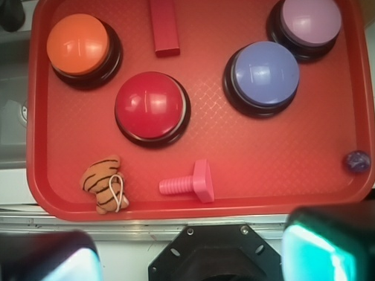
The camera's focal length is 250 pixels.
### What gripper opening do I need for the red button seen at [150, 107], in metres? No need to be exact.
0.08 metres

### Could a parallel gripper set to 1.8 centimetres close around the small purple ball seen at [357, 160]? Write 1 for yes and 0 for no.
0

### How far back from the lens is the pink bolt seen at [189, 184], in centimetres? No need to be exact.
27 centimetres

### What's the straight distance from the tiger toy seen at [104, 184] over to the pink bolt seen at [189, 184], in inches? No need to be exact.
4 inches

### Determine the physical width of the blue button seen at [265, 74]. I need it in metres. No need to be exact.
0.08 metres

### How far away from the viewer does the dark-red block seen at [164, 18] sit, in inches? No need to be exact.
12 inches

